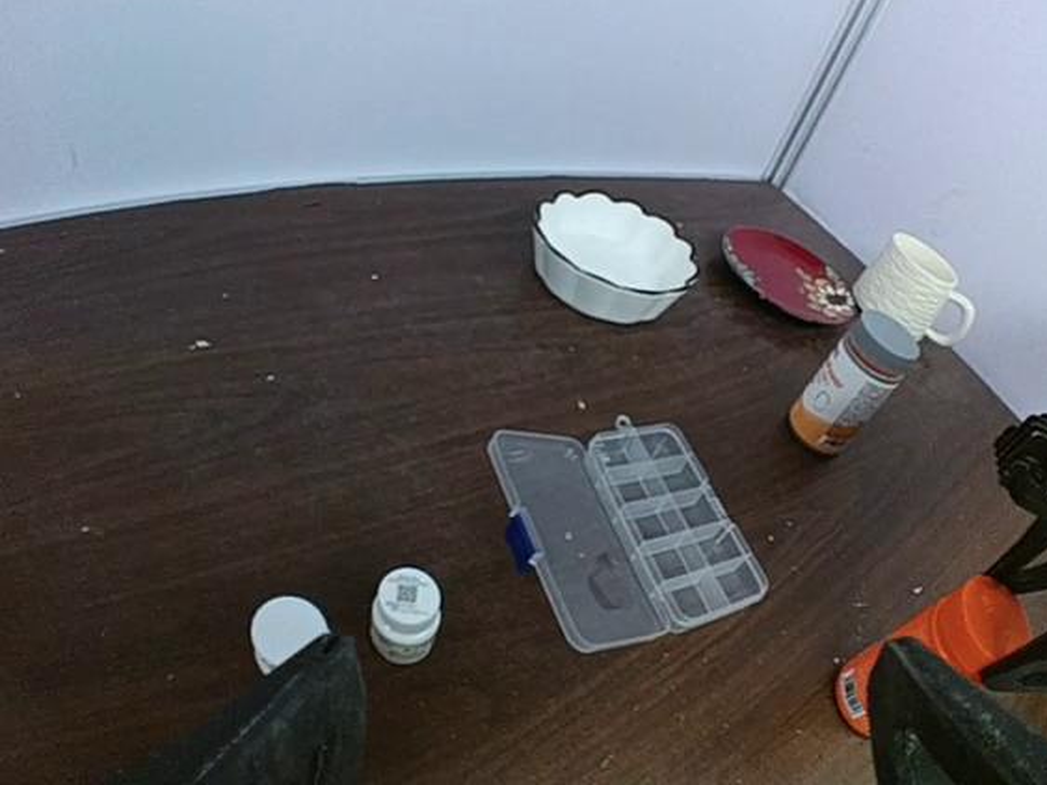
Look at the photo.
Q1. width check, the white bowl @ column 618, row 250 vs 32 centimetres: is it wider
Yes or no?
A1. no

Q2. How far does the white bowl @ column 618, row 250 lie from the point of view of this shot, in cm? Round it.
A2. ~55 centimetres

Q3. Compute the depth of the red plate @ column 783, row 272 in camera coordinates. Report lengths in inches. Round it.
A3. ~25 inches

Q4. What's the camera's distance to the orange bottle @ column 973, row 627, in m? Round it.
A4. ~0.24 metres

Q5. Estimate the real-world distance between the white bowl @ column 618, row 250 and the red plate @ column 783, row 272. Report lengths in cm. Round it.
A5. ~20 centimetres

